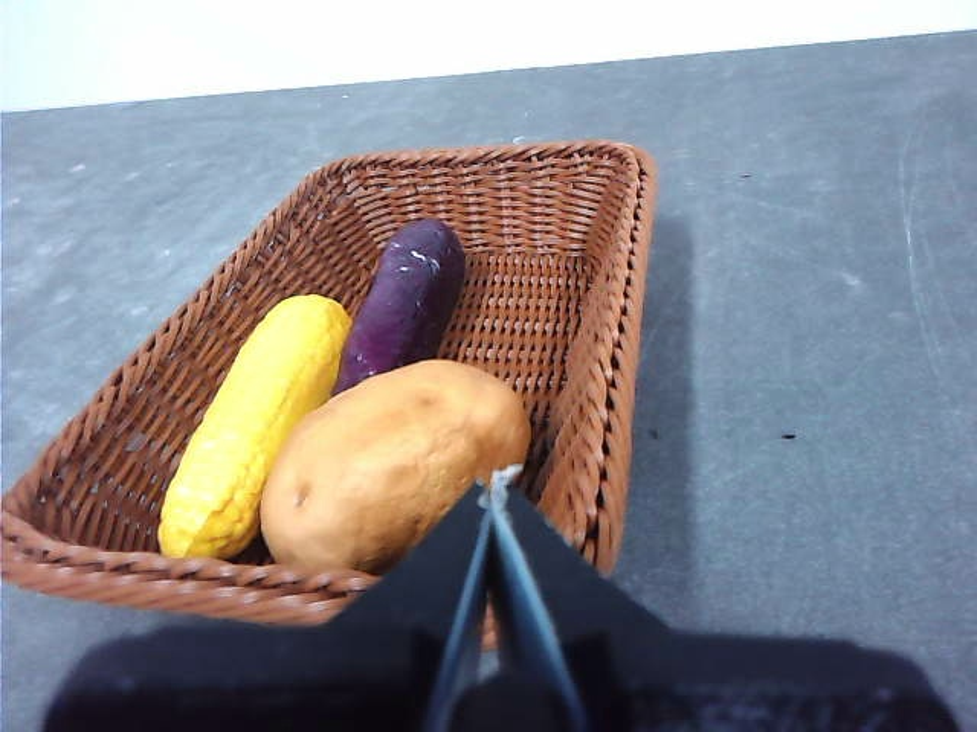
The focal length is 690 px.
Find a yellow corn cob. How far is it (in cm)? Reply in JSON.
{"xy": [283, 369], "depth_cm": 27.0}
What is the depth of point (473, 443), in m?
0.217
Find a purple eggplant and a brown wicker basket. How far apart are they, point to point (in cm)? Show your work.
Purple eggplant: pixel (412, 298), depth ≈ 30.7 cm
Brown wicker basket: pixel (551, 220), depth ≈ 38.4 cm
Gap in the image plane ≈ 8.5 cm
Depth gap = 38.4 − 30.7 = 7.7 cm
Straight-line distance = √(gap in the image plane² + depth gap²) = √(8.5² + 7.7²) = 11.5 cm
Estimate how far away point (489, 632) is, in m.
0.159
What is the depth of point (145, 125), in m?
0.711
